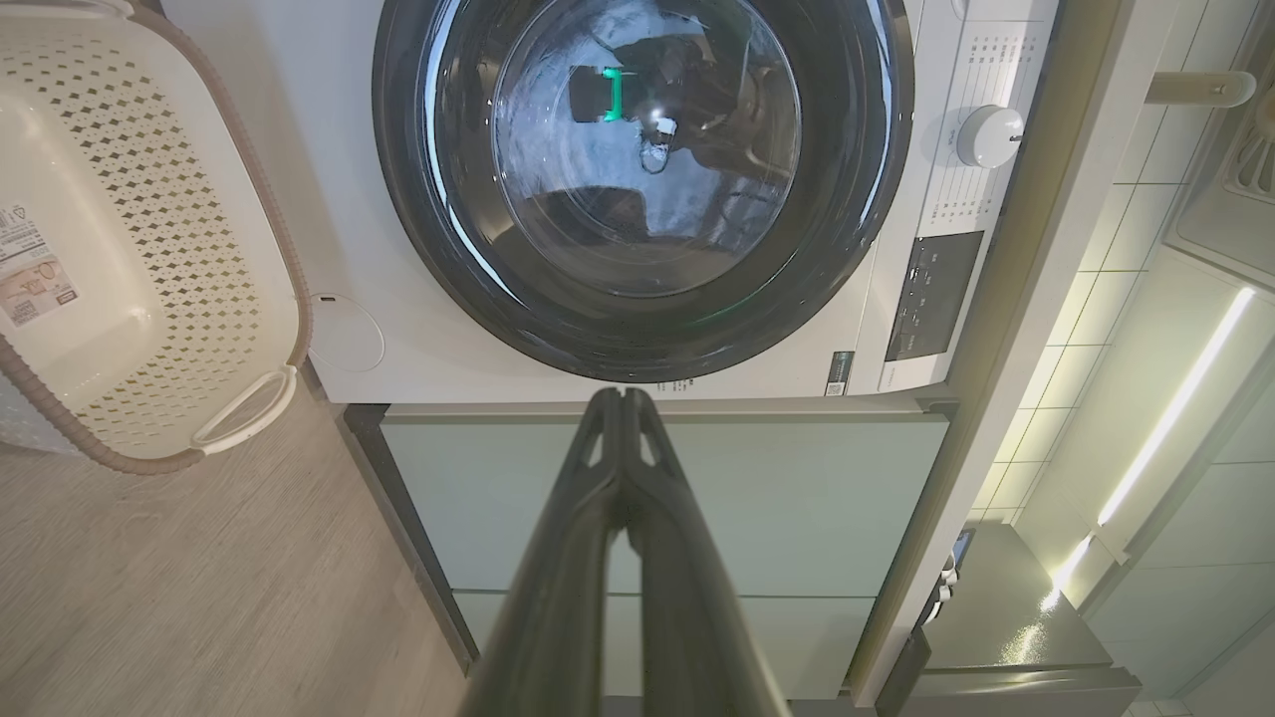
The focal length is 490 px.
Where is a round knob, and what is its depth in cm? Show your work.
Location: (989, 140)
Edge pixels: (984, 167), (996, 105)
Apparent span = √((996 − 984)² + (167 − 105)²) = 63 px
True span ≈ 5.4 cm
Depth = focal length × true span ÷ apparent span = 490 × 5.4 ÷ 63 = 42.0 cm
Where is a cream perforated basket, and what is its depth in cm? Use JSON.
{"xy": [156, 317], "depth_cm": 44.8}
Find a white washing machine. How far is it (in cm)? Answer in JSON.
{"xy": [652, 192], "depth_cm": 50.6}
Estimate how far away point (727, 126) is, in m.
0.470
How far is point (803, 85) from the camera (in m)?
0.437
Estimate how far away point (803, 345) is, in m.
0.566
